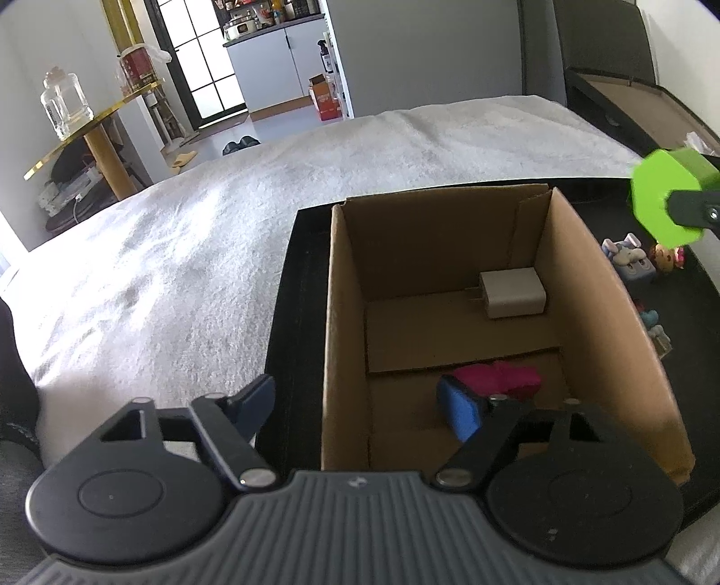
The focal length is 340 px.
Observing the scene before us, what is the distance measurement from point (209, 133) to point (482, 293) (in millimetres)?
2825

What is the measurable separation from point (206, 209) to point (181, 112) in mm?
2762

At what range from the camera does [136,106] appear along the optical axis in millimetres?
1201

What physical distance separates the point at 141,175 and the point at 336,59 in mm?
1066

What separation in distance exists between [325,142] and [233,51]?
6.985 ft

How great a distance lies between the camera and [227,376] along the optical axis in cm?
23.9

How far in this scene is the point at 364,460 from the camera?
15.1cm

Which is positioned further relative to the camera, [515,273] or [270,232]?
[270,232]

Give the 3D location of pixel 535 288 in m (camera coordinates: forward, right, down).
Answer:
(0.204, 0.122, -0.007)

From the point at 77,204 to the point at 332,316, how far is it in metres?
1.40

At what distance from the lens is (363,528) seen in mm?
45

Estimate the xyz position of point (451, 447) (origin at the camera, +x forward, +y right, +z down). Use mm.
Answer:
(169, 54, 83)

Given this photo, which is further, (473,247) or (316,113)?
(316,113)

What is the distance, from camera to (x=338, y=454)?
108 mm

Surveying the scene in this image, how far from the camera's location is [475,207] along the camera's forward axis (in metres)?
0.19

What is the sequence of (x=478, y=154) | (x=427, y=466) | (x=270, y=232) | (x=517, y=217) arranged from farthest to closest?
1. (x=478, y=154)
2. (x=270, y=232)
3. (x=517, y=217)
4. (x=427, y=466)

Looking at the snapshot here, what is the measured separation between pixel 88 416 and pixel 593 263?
0.42 m

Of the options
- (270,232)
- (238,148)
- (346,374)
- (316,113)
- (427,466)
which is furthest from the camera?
(316,113)

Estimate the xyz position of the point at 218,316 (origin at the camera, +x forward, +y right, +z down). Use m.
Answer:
(0.284, -0.123, 0.016)

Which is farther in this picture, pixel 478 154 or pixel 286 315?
pixel 478 154

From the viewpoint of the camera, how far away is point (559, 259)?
0.18 metres

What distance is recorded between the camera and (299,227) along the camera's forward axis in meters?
0.30

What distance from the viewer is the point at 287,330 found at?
9.34 inches
